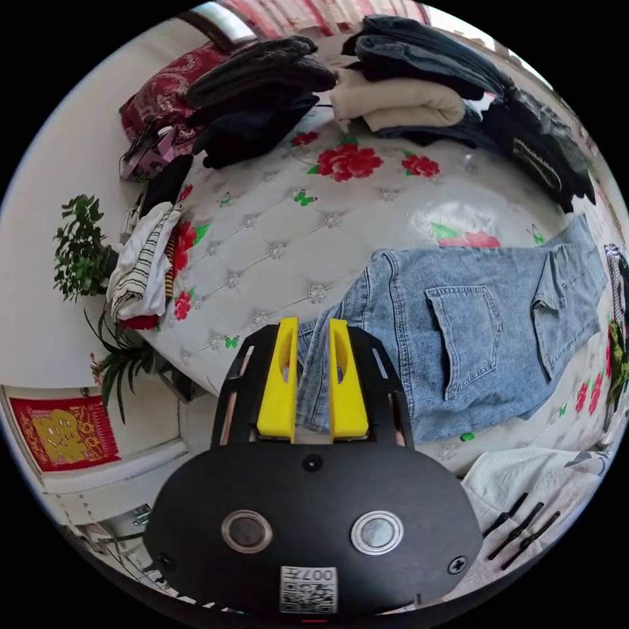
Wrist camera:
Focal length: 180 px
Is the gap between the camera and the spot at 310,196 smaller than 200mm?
no
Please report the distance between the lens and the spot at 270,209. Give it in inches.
16.2in
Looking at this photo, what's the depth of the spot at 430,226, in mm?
302mm
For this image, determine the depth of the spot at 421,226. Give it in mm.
308mm
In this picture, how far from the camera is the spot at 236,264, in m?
0.424m
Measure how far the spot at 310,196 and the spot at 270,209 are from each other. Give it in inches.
4.1in
